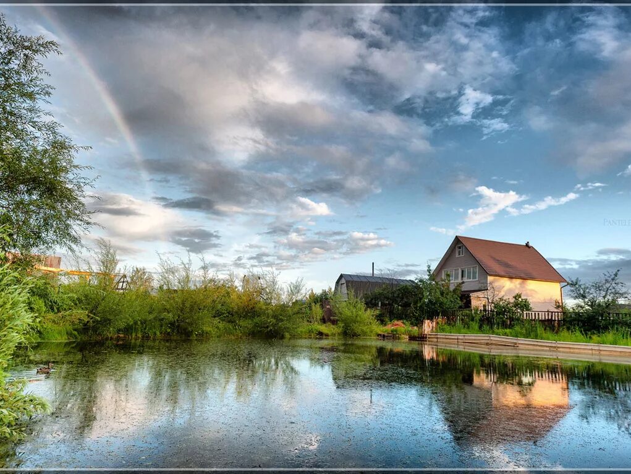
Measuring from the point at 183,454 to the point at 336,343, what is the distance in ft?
45.6

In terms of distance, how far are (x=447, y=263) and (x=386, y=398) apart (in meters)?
27.5

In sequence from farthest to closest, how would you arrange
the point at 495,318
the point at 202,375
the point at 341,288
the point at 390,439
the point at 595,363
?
1. the point at 341,288
2. the point at 495,318
3. the point at 595,363
4. the point at 202,375
5. the point at 390,439

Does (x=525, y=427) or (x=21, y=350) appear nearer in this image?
(x=525, y=427)

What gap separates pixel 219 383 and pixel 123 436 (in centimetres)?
315

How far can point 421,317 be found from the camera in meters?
21.1

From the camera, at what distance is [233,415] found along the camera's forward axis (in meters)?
5.27

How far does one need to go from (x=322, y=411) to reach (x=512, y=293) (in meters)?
26.6

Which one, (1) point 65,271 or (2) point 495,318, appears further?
(2) point 495,318

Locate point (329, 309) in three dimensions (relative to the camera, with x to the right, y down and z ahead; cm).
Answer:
(104, 528, 2948)

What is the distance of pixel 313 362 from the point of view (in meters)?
10.8

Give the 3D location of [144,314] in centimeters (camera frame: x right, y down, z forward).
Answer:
(-693, 312, 1621)

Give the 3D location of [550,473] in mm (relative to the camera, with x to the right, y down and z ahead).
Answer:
(2067, 2075, 3559)

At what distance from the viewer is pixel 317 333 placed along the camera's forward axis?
864 inches

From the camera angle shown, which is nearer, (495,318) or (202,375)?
(202,375)

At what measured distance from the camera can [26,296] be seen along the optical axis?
15.1ft

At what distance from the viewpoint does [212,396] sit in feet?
20.9

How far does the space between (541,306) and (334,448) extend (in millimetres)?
28767

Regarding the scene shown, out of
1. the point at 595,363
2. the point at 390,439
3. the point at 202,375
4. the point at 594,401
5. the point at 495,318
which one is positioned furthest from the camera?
the point at 495,318

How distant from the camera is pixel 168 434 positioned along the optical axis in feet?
14.6

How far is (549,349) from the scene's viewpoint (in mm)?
15016

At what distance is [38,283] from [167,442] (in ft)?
23.9

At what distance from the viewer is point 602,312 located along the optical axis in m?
15.1
